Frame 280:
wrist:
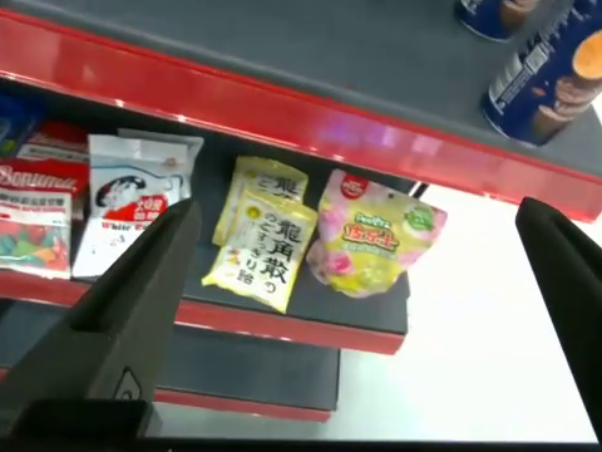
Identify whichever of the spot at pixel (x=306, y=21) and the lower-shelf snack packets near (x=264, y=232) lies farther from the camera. The lower-shelf snack packets near (x=264, y=232).
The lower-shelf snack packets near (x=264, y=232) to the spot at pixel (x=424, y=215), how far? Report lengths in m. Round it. 0.26 metres.
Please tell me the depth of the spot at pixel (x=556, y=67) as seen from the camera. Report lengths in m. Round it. 0.26 metres.
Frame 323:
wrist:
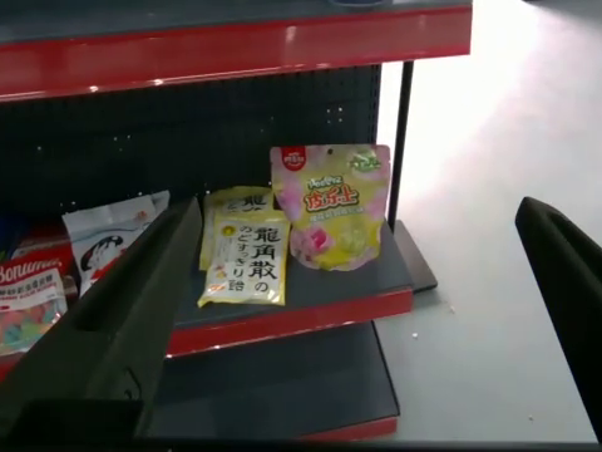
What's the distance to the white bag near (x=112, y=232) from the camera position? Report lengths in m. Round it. 0.71 metres.
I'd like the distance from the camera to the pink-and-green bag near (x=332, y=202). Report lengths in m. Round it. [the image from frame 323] 0.62 metres.
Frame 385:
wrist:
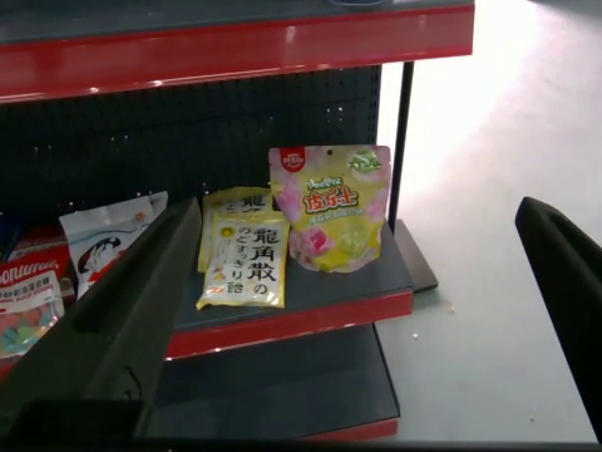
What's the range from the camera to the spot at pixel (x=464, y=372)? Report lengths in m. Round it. 1.02 metres.
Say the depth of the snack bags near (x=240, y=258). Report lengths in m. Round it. 0.68 metres.
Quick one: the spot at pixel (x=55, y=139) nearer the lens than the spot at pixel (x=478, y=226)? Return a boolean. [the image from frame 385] True
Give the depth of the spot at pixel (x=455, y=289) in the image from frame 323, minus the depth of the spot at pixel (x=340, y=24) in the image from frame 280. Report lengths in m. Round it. 0.85 metres.
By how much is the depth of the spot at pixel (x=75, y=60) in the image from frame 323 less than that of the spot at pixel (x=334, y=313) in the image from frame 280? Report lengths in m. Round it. 0.34 metres.
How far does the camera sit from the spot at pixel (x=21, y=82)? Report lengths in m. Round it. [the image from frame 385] 0.32 metres.
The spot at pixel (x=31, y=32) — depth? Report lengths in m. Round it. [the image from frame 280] 0.25 metres.
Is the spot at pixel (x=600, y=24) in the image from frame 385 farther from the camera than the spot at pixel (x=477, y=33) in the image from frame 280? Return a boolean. True
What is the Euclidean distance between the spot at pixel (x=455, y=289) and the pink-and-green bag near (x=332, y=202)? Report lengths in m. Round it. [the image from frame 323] 0.75 metres.
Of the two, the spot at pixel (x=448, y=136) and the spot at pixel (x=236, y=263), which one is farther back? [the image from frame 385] The spot at pixel (x=448, y=136).
